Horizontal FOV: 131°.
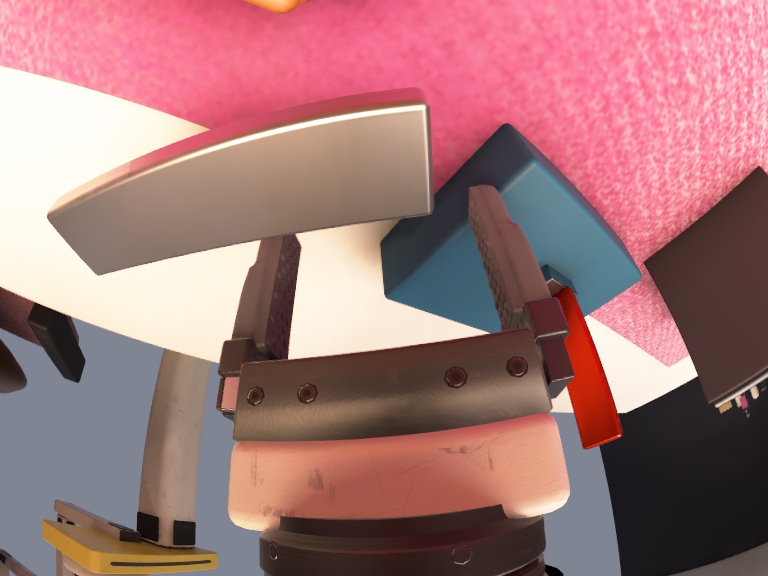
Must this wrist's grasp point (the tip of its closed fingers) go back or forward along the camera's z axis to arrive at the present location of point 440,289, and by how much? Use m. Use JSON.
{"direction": "forward", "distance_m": 0.040}

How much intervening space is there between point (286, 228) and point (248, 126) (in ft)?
0.088

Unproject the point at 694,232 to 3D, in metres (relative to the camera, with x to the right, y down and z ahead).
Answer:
(0.235, -0.042, 0.176)

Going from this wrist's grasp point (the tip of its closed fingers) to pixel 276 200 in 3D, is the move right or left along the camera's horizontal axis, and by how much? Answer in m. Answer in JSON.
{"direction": "left", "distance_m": 0.022}

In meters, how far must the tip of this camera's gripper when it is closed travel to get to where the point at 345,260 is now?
0.081

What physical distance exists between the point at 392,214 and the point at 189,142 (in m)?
0.050

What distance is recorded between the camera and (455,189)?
0.145 m

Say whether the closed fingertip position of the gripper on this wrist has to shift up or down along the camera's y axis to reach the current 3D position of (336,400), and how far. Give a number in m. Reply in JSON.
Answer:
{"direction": "down", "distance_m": 0.051}

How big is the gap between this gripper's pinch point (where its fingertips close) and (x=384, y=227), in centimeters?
5.8

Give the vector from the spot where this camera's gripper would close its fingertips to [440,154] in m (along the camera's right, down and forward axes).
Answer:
(0.027, -0.032, 0.013)

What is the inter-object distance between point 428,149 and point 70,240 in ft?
0.344

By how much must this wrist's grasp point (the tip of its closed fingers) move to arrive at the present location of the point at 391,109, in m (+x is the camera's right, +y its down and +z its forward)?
(0.003, -0.006, -0.071)

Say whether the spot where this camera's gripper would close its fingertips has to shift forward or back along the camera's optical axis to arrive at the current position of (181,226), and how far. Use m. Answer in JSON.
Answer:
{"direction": "back", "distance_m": 0.054}

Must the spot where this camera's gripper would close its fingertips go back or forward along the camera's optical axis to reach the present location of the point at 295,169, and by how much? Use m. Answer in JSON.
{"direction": "back", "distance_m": 0.062}

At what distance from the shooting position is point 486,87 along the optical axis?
0.114 meters

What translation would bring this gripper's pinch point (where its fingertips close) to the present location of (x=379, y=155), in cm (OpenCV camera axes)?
(0.1, 0.1, -6.3)

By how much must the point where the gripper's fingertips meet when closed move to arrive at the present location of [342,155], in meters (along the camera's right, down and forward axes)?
(-0.007, 0.001, -0.064)

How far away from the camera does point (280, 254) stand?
0.113 meters

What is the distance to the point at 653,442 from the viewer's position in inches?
110.18

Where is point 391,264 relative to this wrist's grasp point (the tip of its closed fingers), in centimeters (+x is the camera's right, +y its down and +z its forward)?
(0.6, 1.5, 4.7)
